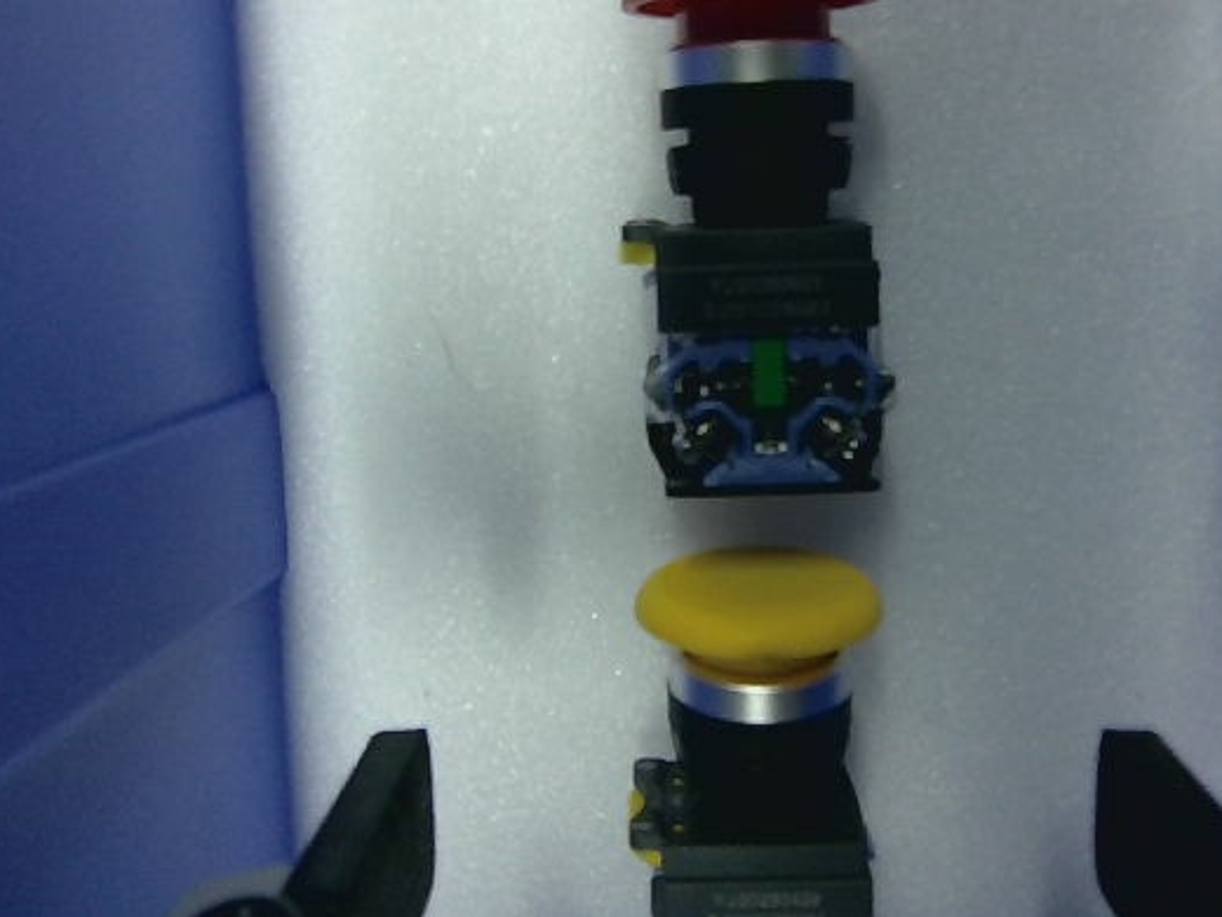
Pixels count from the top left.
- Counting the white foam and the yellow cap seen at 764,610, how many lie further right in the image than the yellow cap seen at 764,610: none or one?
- None
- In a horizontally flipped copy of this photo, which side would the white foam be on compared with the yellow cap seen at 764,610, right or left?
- Right
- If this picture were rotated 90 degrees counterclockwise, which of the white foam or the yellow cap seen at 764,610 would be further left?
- The white foam
